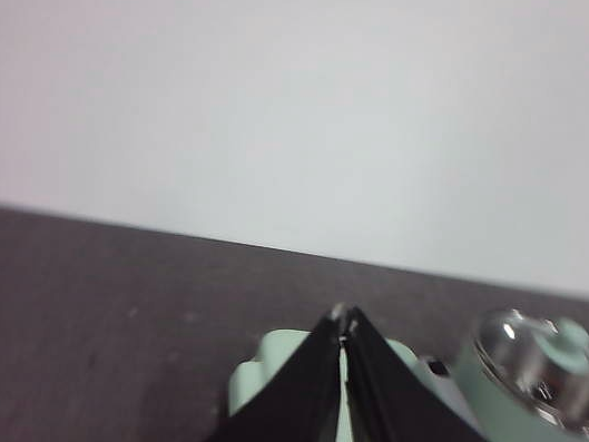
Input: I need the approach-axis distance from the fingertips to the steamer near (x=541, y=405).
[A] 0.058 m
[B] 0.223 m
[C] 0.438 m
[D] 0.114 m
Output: B
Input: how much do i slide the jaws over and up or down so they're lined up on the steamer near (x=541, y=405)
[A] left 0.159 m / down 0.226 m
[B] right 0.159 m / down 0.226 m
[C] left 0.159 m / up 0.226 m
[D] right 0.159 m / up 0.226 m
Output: B
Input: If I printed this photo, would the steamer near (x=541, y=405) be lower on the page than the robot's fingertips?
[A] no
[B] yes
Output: B
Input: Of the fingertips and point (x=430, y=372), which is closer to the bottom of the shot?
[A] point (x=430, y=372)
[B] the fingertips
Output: A
